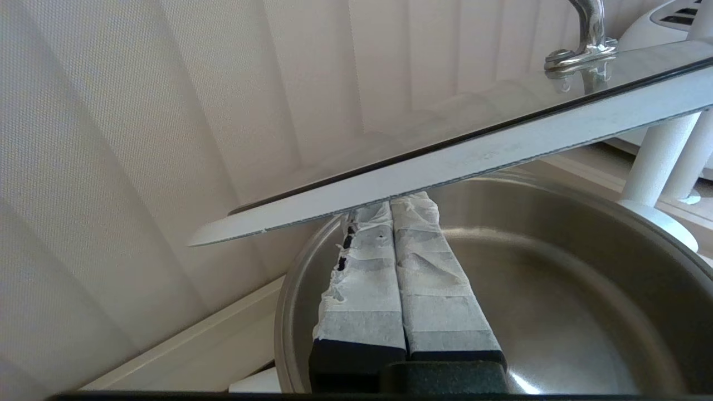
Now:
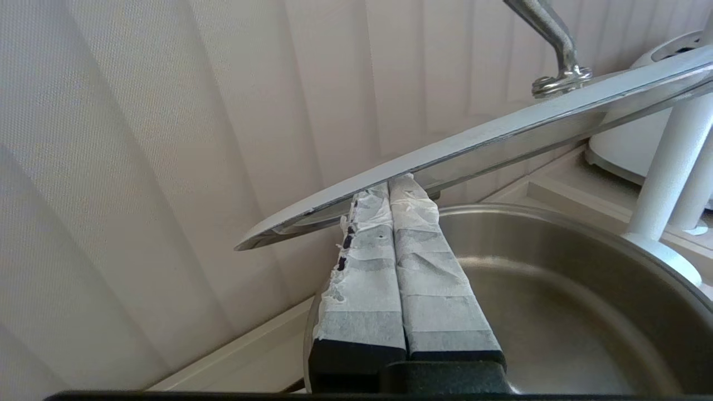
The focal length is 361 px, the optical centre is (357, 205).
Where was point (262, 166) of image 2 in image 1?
[228, 129]
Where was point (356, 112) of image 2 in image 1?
[333, 71]
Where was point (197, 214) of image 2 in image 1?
[157, 182]
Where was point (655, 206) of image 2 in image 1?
[650, 173]
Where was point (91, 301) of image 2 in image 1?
[40, 278]
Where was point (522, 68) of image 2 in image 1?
[514, 28]
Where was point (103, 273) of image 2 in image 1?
[51, 247]
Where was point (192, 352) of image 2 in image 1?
[162, 332]
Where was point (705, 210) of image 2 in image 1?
[699, 179]
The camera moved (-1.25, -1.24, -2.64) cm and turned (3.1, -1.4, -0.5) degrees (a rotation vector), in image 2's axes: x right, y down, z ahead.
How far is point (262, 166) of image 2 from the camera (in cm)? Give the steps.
In image 1: (228, 129)
Lens distortion: small
With the camera's turn undone = (228, 129) rotated by (-3.1, 1.4, 0.5) degrees = (240, 149)
Disparity in x = 240 - 262 = -22 px
Pixels from centre = 240 - 357 = -117 px
Depth = (focal length * move right - pixels from centre * move ahead) / disparity = (361 * (-1.25) - (-117) * (-2.64)) / (-22) = (-451.25 - 308.88) / (-22) = -760.13 / (-22) = 34.6 cm
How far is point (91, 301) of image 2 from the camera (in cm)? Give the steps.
In image 1: (40, 278)
Lens distortion: small
With the camera's turn undone = (40, 278) rotated by (-3.1, 1.4, 0.5) degrees = (51, 294)
Disparity in x = 51 - 91 = -40 px
Pixels from centre = 51 - 357 = -306 px
Depth = (focal length * move right - pixels from centre * move ahead) / disparity = (361 * (-1.25) - (-306) * (-2.64)) / (-40) = (-451.25 - 807.84) / (-40) = -1259.09 / (-40) = 31.5 cm
